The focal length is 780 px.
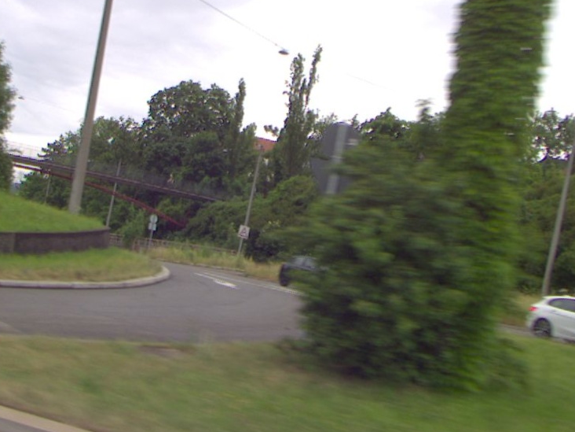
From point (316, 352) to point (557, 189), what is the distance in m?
57.9

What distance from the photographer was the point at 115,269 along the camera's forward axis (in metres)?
21.5

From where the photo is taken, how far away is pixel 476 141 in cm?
957

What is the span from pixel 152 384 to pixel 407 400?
9.19ft

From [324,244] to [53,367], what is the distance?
3880mm

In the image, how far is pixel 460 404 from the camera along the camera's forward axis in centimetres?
872

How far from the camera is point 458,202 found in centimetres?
908

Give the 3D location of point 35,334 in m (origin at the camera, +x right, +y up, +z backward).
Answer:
(-3.78, -1.70, -11.20)

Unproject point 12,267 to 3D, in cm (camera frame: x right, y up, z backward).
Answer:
(-683, -124, -1856)

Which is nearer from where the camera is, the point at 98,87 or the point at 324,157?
the point at 324,157

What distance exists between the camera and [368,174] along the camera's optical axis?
396 inches

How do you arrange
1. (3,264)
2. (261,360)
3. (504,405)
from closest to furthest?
(504,405)
(261,360)
(3,264)

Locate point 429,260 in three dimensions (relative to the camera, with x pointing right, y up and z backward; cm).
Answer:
(176, -55, -1016)

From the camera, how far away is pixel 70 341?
9.93 meters

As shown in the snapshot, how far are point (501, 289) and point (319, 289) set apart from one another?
2094mm

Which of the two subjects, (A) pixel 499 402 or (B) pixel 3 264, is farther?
(B) pixel 3 264

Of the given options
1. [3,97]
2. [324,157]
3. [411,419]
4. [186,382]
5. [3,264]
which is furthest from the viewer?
[3,97]

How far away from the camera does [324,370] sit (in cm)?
1008

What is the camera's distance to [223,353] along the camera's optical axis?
10.6 metres

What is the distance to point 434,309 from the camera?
9308 millimetres

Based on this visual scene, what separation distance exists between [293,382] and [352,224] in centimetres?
190

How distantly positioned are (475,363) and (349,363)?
1.48m

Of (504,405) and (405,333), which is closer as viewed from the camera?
(405,333)
